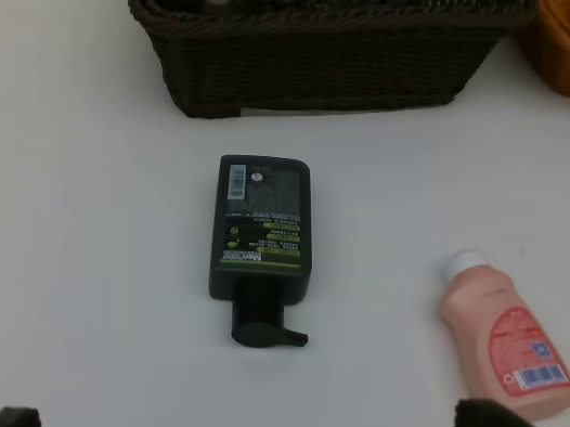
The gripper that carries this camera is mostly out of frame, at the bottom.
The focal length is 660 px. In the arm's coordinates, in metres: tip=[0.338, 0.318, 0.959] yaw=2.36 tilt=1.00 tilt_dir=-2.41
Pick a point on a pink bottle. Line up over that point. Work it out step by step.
Pink bottle: at (500, 337)
Spot straight below the gripper: below the image
Gap right in the image ≈ 0.176 m
Gap up in the image ≈ 0.137 m
Image right, in the arm's axes = (cos(yaw), sin(yaw)) = (cos(2.36), sin(2.36)) = (-0.710, 0.704)
Image up, in the arm's axes = (-sin(yaw), cos(yaw)) = (-0.704, -0.710)
Move = gap right × image right + gap up × image up = 0.176 × (-0.710, 0.704) + 0.137 × (-0.704, -0.710) = (-0.221, 0.027) m
Goal = tip + move = (0.338, 0.318) + (-0.221, 0.027) = (0.117, 0.345) m
Distance to move = √((-0.221)² + 0.027²) = 0.223 m
Already lined up (within 0.02 m)? 0.223 ≥ 0.02, so no
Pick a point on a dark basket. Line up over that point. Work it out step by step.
Dark basket: at (332, 70)
Spot straight below the gripper: below the image
Gap right in the image ≈ 0.095 m
Gap up in the image ≈ 0.352 m
Image right, in the arm's axes = (cos(yaw), sin(yaw)) = (cos(2.36), sin(2.36)) = (-0.710, 0.704)
Image up, in the arm's axes = (-sin(yaw), cos(yaw)) = (-0.704, -0.710)
Move = gap right × image right + gap up × image up = 0.095 × (-0.710, 0.704) + 0.352 × (-0.704, -0.710) = (-0.315, -0.183) m
Goal = tip + move = (0.338, 0.318) + (-0.315, -0.183) = (0.023, 0.135) m
Distance to move = √((-0.315)² + (-0.183)²) = 0.364 m
Already lined up (within 0.02 m)? 0.364 ≥ 0.02, so no
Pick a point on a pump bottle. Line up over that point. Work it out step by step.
Pump bottle: at (261, 232)
Spot straight below the gripper: below the image
Gap right in the image ≈ 0.039 m
Gap up in the image ≈ 0.208 m
Image right, in the arm's axes = (cos(yaw), sin(yaw)) = (cos(2.36), sin(2.36)) = (-0.710, 0.704)
Image up, in the arm's axes = (-sin(yaw), cos(yaw)) = (-0.704, -0.710)
Move = gap right × image right + gap up × image up = 0.039 × (-0.710, 0.704) + 0.208 × (-0.704, -0.710) = (-0.174, -0.120) m
Goal = tip + move = (0.338, 0.318) + (-0.174, -0.120) = (0.164, 0.198) m
Distance to move = √((-0.174)² + (-0.120)²) = 0.211 m
Already lined up (within 0.02 m)? 0.211 ≥ 0.02, so no
